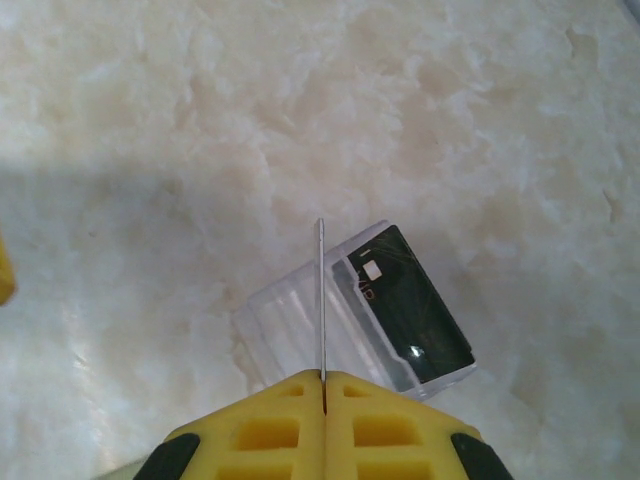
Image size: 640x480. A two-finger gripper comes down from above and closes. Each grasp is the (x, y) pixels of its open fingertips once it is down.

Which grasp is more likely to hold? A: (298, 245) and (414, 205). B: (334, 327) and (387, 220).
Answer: B

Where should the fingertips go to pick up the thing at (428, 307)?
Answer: [[323, 311], [445, 290]]

